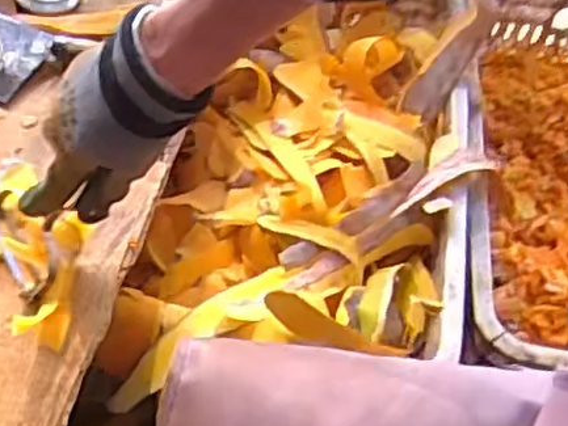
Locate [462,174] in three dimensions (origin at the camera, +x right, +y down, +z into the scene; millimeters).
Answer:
(152, -32, 764)

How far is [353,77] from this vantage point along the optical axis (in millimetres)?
839

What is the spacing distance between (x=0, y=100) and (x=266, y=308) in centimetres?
29.3

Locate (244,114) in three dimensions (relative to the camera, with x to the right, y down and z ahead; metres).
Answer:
(-0.042, -0.098, 0.806)

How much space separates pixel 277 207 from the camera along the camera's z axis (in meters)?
0.713

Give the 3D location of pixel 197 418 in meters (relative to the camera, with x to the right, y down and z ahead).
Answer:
(-0.041, 0.099, 0.374)

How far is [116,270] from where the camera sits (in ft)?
1.902

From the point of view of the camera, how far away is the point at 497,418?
437 mm

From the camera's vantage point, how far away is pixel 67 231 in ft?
1.843

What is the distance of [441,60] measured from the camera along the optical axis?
2.801 ft

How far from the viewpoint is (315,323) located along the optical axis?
0.621m

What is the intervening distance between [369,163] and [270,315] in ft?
0.678

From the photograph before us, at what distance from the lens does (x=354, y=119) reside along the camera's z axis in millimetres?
767

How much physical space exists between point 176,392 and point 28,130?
0.348 meters

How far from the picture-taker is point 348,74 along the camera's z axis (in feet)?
2.791
